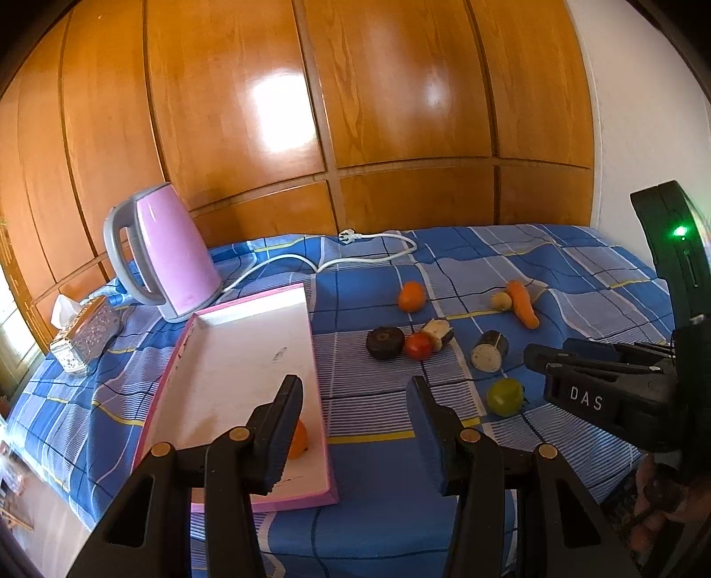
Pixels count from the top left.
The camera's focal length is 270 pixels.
compared to the small orange at 411,299, the pink kettle is more to the left in this shot.
the small orange at 411,299 is the destination; in depth from the camera, the green fruit at 505,398 goes farther
Horizontal move in the image needed to bring the small orange at 411,299 to the pink-rimmed white tray at 233,356: left.
the pink kettle is the destination; in depth from the camera, the green fruit at 505,398 goes farther
In this picture, the pink kettle is positioned, with respect to the green fruit at 505,398, to the left.
Along the camera's depth axis, the pink-rimmed white tray at 233,356 relative to the green fruit at 505,398 is farther.
